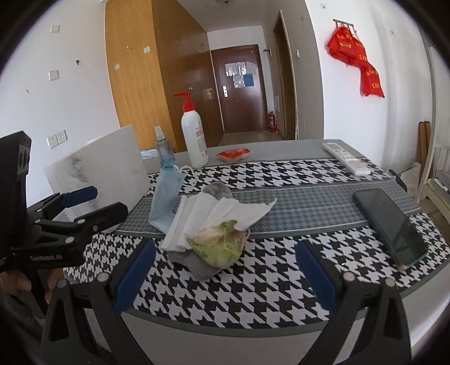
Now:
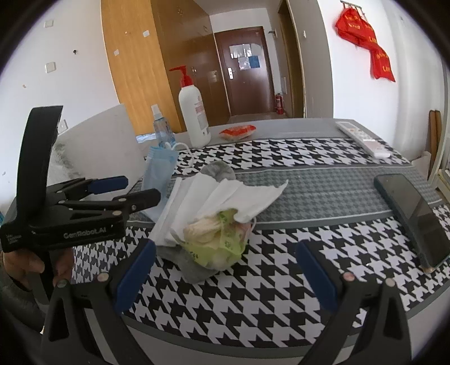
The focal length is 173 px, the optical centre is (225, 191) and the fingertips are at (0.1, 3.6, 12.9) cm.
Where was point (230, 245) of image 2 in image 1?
[231, 248]
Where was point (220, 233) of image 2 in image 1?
[223, 239]
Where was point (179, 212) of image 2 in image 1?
[187, 224]
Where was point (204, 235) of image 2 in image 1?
[211, 240]
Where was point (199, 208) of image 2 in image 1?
[204, 221]
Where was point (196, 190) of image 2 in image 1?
[200, 206]
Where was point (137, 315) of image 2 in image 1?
[152, 309]
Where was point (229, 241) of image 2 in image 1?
[230, 245]
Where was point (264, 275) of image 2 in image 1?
[258, 272]
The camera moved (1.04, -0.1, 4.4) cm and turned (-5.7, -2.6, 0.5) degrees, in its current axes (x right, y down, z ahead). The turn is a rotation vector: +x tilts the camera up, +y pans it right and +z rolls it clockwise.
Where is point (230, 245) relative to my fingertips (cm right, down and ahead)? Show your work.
Same point in image 1: (231, 248)
Lens distortion: too large to triangulate
Estimated depth ≈ 12.7 cm
Right of the camera = (x - centre x) * depth / focal length = (230 - 225) * 12.7 / 173 = 0.4 cm
Down from the camera = (y - centre y) * depth / focal length = (245 - 191) * 12.7 / 173 = 4.0 cm
Offset = (right, down, depth) - fingertips = (0.4, 4.0, 12.7) - (0.1, 3.6, 12.9) = (0.3, 0.4, -0.2) cm
Would the fingertips close on that exact spot? yes
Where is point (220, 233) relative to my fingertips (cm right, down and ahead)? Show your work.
Same point in image 1: (223, 239)
Lens distortion: too large to triangulate
Estimated depth ≈ 12.7 cm
Right of the camera = (x - centre x) * depth / focal length = (220 - 225) * 12.7 / 173 = -0.4 cm
Down from the camera = (y - centre y) * depth / focal length = (233 - 191) * 12.7 / 173 = 3.1 cm
Offset = (right, down, depth) - fingertips = (-0.4, 3.1, 12.7) - (0.1, 3.6, 12.9) = (-0.5, -0.5, -0.2) cm
Would the fingertips close on that exact spot? yes
